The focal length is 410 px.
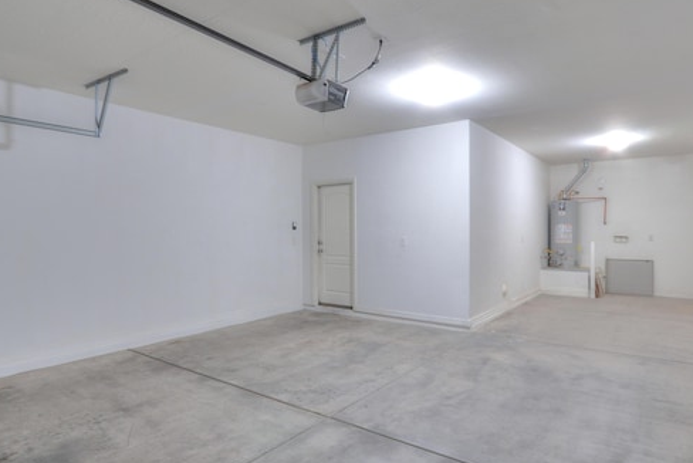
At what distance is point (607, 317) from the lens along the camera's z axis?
226 inches

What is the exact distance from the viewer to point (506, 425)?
8.76 feet

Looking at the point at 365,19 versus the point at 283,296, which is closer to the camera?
the point at 365,19

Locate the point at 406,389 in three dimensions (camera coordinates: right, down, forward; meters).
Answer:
(0.50, 1.30, 3.32)

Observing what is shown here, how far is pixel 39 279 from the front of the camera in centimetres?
412

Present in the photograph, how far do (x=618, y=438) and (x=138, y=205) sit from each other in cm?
500

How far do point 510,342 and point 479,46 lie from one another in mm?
3197

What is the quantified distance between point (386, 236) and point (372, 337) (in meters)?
1.54

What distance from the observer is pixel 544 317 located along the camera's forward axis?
229 inches

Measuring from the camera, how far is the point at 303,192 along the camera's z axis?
273 inches

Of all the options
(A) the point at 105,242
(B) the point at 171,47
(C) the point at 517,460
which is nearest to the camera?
(C) the point at 517,460

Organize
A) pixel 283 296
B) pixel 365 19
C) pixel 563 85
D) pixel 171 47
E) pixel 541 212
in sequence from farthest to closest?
1. pixel 541 212
2. pixel 283 296
3. pixel 563 85
4. pixel 171 47
5. pixel 365 19

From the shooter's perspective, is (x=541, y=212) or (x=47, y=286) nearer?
(x=47, y=286)

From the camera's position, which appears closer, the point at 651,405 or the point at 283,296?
the point at 651,405

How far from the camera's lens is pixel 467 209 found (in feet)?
16.8

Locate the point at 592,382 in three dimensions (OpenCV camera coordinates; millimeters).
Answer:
(2088, 1278, 3346)

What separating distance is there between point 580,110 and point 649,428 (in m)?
3.44

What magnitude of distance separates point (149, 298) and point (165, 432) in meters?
2.53

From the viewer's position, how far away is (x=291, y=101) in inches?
176

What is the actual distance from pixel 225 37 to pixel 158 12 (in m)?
0.47

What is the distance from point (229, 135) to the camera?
5853 mm

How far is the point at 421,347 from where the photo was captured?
451 cm

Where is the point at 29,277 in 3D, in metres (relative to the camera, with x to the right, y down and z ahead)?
(-2.99, 0.44, 4.06)
